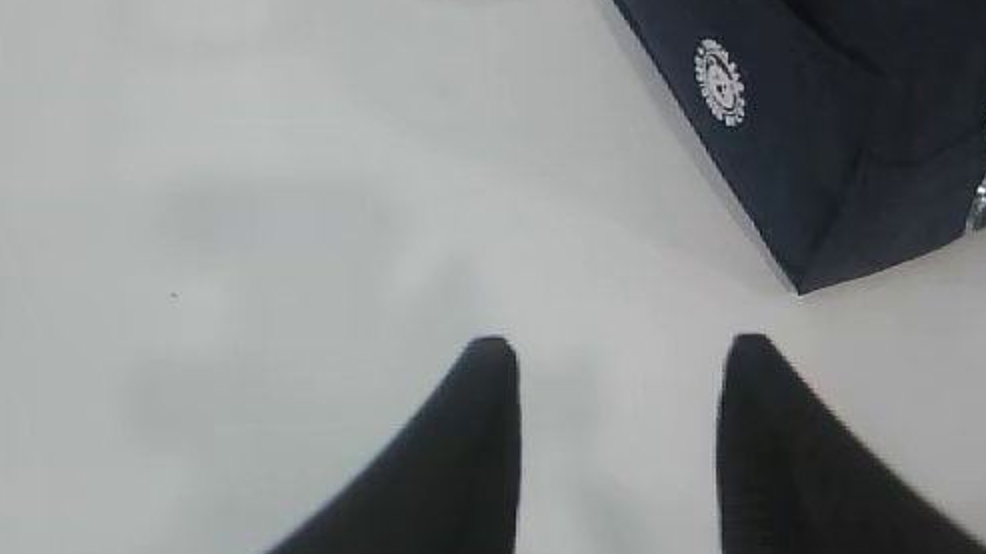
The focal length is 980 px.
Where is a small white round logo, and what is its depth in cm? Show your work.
Position in the image: (721, 81)
Edge pixels: (703, 40), (737, 125)
Size in pixels = √((737 − 703)² + (125 − 40)²) = 92 px
Actual size ≈ 3.6 cm
Depth = focal length × actual size / size in pixels = 980 × 3.6 / 92 = 38.3 cm
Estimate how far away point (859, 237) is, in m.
0.360
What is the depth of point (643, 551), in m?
0.336
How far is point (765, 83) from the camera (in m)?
0.351
